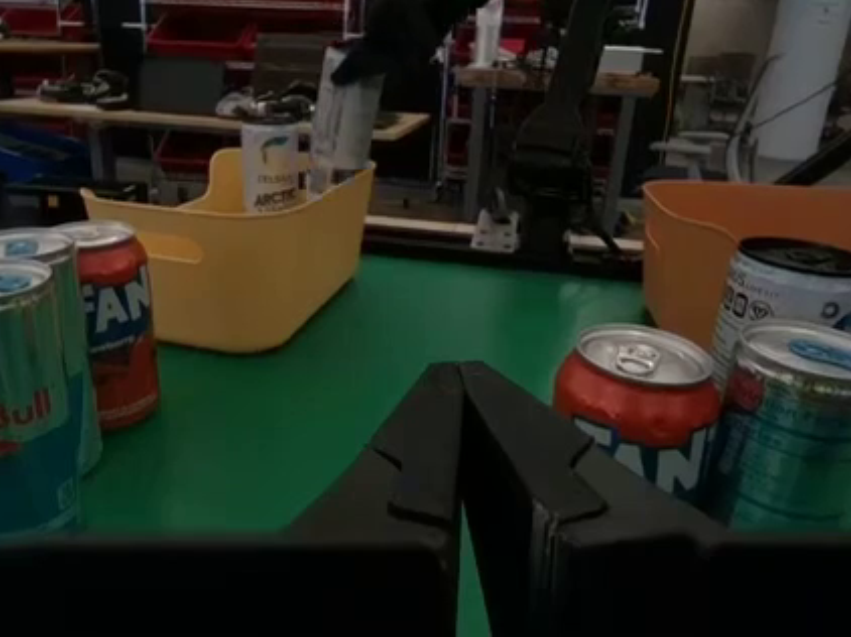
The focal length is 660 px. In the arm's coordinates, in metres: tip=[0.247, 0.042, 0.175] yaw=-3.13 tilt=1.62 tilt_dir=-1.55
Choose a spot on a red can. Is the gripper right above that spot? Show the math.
Red can: pixel (636, 394)
Spot straight below the gripper: below the picture
Offset right in the picture ≈ 0.086 m
Offset up in the picture ≈ 0.129 m
Picture right, in the arm's axes = (cos(yaw), sin(yaw)) = (cos(-3.13), sin(-3.13)) = (-1.000, -0.012)
Picture up, in the arm's axes = (-sin(yaw), cos(yaw)) = (0.012, -1.000)
Move = offset right × picture right + offset up × picture up = 0.086 × (-1.000, -0.012) + 0.129 × (0.012, -1.000) = (-0.084, -0.130) m
Goal = tip + move = (0.247, 0.042) + (-0.084, -0.130) = (0.163, -0.088) m
Distance to move = √((-0.084)² + (-0.130)²) = 0.155 m
Lined up (within 0.02 m)? 0.155 ≥ 0.02, so no
